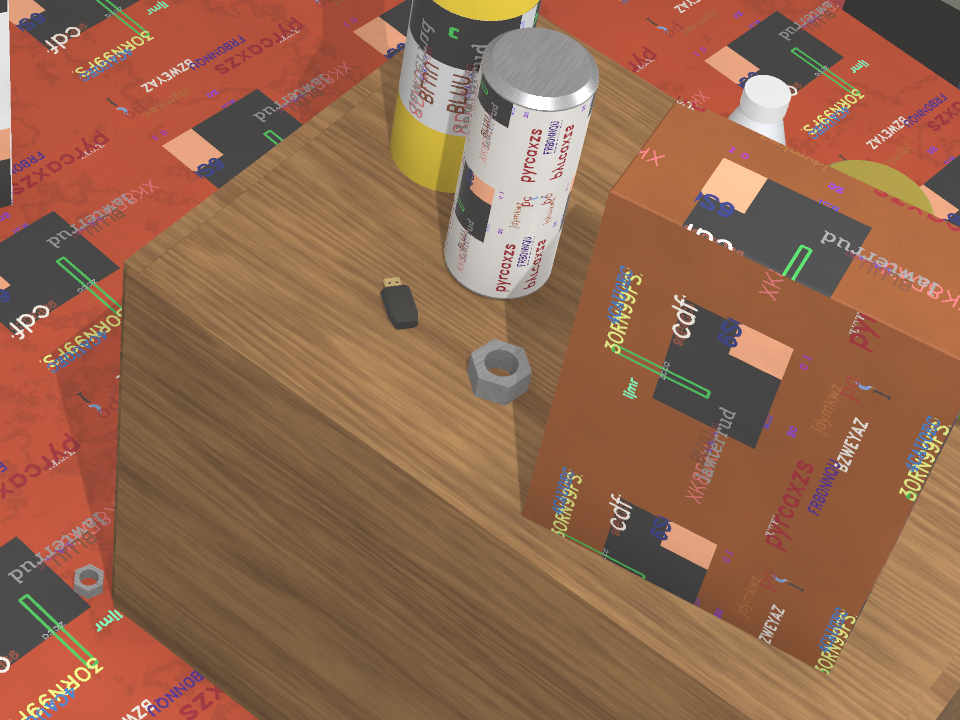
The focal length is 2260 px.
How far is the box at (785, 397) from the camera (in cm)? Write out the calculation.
Real span ≈ 15.2 cm
Endpoints: (581, 296), (931, 469)
Apparent span = √((931 - 581)² + (469 - 296)²) = 390 px
Distance from the camera = focal length × real span / apparent span = 2260 × 15.2 / 390 = 88.1 cm
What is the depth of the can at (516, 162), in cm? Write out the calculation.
Real span ≈ 5.2 cm
Endpoints: (464, 149), (574, 177)
Apparent span = √((574 - 464)² + (177 - 149)²) = 114 px
Distance from the camera = focal length × real span / apparent span = 2260 × 5.2 / 114 = 103.1 cm
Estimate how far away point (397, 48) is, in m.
1.613
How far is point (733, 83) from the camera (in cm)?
164.1
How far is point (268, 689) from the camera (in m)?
1.221
